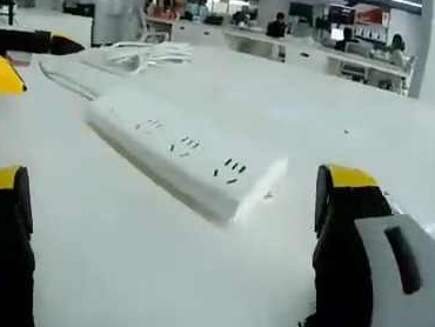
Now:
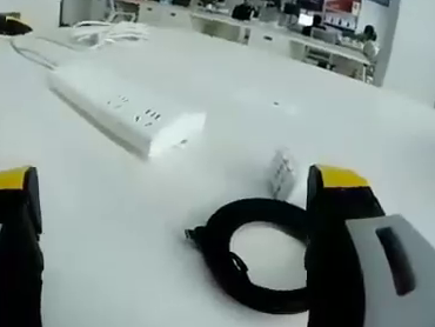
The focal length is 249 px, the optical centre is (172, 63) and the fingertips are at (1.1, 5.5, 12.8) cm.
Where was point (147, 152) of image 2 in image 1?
[229, 216]
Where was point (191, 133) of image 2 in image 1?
[273, 184]
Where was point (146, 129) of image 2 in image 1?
[228, 188]
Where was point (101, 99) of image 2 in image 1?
[161, 143]
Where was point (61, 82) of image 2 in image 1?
[104, 119]
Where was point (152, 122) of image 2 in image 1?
[236, 178]
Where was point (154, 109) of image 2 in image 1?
[235, 160]
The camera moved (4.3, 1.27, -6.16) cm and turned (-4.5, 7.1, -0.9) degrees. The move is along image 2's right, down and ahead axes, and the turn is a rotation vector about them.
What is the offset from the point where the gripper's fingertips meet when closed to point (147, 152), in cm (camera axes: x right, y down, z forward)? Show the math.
Match in image 1: (229, 216)
Lens distortion: too large to triangulate
Depth by eye ≈ 21.9 cm
Right of the camera ≈ -2.3 cm
Down from the camera ≈ 8.2 cm
From the fingertips = (right, down, depth) − fingertips = (-2.3, 8.2, 21.9) − (1.1, 5.5, 12.8) = (-3.4, 2.7, 9.1) cm
Between the fingers? no
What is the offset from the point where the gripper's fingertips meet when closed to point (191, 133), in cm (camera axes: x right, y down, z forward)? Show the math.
Match in image 1: (273, 184)
Lens distortion: too large to triangulate
Depth by eye ≈ 26.8 cm
Right of the camera ≈ 2.0 cm
Down from the camera ≈ 7.7 cm
From the fingertips = (right, down, depth) − fingertips = (2.0, 7.7, 26.8) − (1.1, 5.5, 12.8) = (0.9, 2.2, 14.0) cm
Between the fingers? no
